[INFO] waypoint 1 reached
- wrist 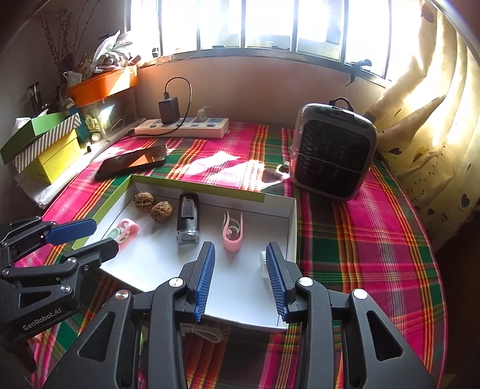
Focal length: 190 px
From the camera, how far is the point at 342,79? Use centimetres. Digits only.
35.3
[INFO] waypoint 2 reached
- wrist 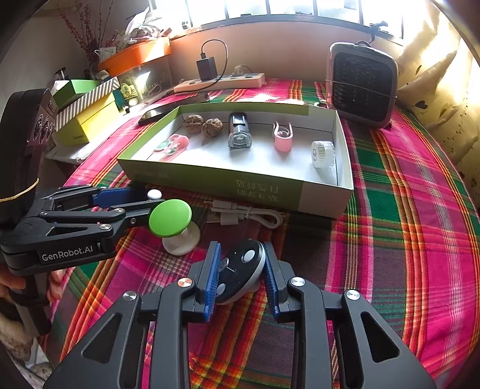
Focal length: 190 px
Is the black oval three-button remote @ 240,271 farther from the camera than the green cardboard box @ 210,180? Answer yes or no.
No.
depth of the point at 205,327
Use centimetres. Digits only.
9.9
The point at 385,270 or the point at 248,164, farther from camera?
point at 248,164
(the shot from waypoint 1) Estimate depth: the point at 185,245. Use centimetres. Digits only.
20.2
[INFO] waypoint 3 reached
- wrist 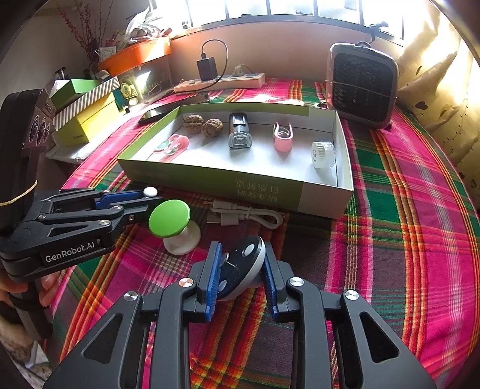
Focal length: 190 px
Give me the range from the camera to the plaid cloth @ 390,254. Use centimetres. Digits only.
10.7
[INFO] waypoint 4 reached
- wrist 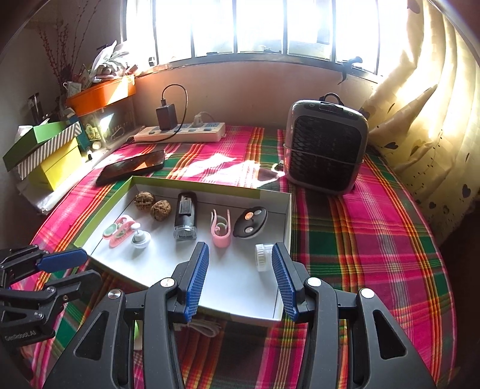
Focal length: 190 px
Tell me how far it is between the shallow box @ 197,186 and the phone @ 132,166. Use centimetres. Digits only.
19.4
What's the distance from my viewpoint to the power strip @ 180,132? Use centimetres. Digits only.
42.1
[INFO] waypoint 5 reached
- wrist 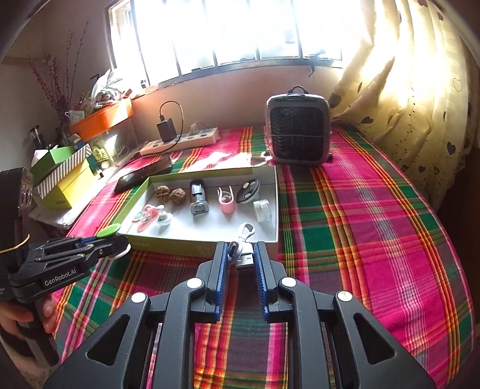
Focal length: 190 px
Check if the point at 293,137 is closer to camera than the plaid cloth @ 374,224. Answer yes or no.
No.
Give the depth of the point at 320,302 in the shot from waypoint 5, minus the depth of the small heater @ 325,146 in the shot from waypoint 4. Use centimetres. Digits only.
-15.0
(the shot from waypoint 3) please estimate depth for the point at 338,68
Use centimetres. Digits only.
18.8
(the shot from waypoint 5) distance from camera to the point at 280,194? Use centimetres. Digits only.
28.2
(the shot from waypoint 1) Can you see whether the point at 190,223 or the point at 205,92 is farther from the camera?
point at 205,92
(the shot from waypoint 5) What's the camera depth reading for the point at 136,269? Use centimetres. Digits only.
21.1
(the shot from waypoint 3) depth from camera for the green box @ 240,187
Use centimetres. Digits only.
14.5
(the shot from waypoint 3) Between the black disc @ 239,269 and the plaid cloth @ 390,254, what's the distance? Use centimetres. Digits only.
12.4
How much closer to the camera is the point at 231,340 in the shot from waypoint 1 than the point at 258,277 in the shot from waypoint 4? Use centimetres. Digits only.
4.1
